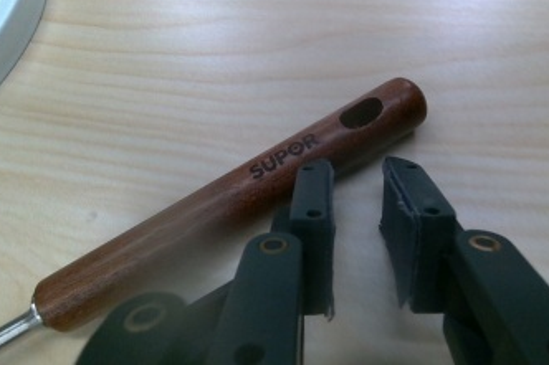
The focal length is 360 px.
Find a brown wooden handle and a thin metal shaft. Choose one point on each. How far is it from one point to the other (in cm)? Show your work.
Brown wooden handle: pixel (81, 289), depth: about 10.0 cm
Thin metal shaft: pixel (27, 321), depth: about 10.9 cm
Difference in the image plane: about 2.5 cm
Depth difference = 10.9 - 10.0 = 0.9 cm
Straight-line distance = sqrt(difference in the image plane^2 + depth difference^2) = sqrt(2.5^2 + 0.9^2) = 2.7 cm
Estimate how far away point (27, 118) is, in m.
0.145
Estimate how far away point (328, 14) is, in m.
0.152
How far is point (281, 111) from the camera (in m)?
0.132
